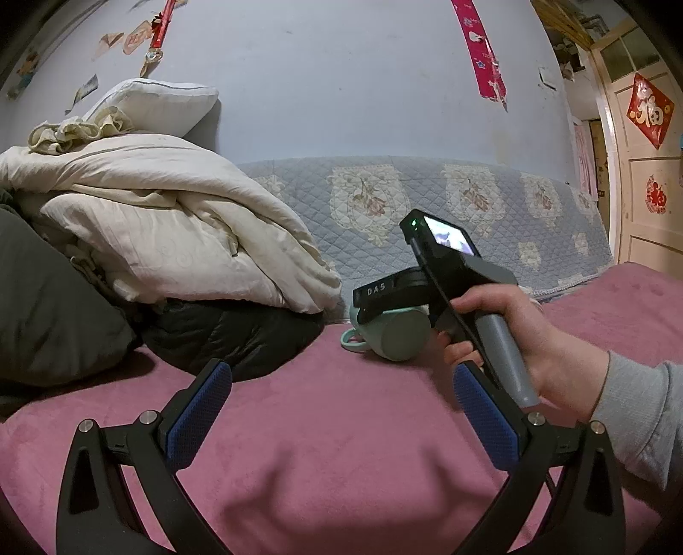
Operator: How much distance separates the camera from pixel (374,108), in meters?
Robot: Its depth is about 0.619 m.
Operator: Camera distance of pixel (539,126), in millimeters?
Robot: 634 mm.
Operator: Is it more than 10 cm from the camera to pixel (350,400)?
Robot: Yes
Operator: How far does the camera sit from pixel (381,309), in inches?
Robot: 10.6 in from the camera.
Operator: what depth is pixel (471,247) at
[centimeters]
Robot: 25.1 cm, roughly.
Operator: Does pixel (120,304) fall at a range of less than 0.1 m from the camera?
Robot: No
